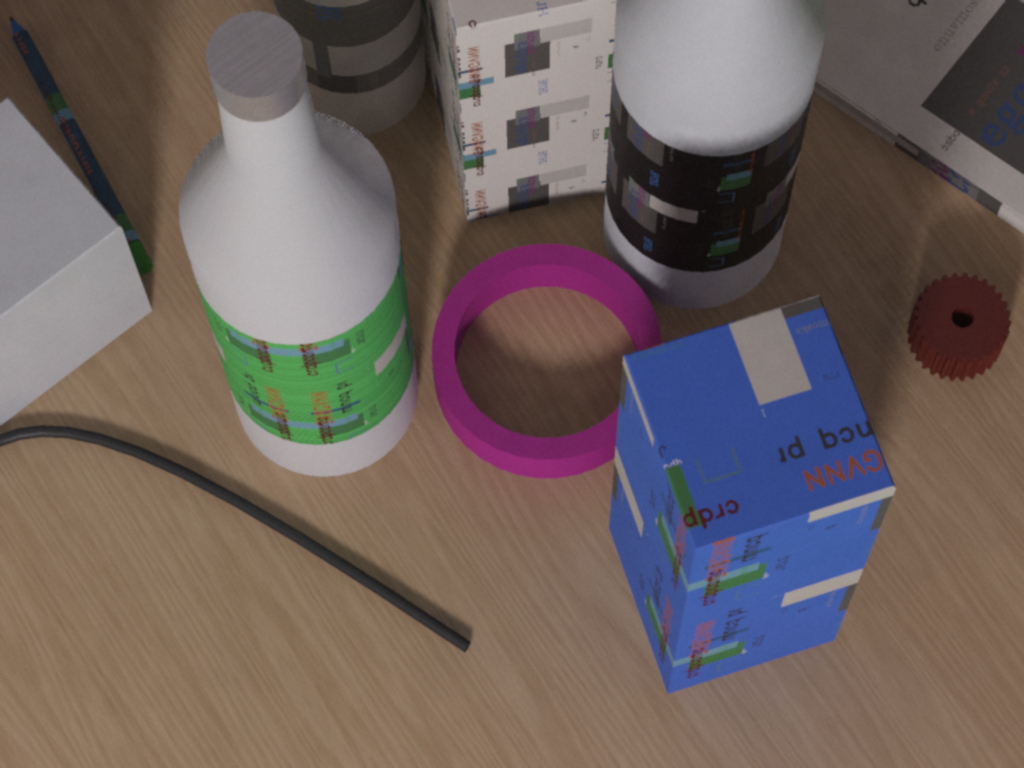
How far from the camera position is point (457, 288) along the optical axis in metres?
1.10

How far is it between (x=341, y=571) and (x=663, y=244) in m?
0.18

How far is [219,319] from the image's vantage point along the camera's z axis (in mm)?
962

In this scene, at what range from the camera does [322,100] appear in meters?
1.12

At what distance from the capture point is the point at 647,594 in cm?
102.8

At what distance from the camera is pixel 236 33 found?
0.83m

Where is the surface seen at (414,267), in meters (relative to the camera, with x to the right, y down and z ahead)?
(-0.041, -0.049, 1.126)

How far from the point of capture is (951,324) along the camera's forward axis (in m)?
1.09

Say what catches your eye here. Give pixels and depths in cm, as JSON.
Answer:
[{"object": "pen", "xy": [78, 143], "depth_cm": 113.9}, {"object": "box", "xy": [744, 491], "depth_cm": 88.2}]

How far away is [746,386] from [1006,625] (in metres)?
0.23

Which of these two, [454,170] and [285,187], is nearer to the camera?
[285,187]

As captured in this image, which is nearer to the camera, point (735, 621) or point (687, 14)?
point (687, 14)

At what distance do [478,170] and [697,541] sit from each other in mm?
263

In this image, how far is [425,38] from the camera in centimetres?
113.9

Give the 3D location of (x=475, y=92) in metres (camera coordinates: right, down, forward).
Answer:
(-0.014, -0.112, 1.021)

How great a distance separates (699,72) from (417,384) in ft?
0.75

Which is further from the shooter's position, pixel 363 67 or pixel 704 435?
pixel 363 67

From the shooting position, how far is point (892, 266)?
112.4cm
